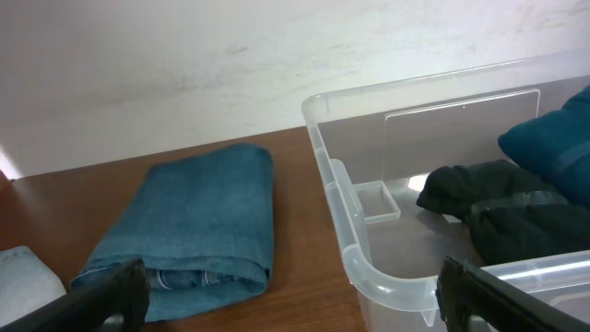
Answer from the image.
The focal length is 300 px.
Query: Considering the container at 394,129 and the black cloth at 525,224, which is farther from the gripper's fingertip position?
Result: container
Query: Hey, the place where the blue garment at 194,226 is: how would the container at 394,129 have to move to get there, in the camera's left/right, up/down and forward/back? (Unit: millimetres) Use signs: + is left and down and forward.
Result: [+231, +110, -56]
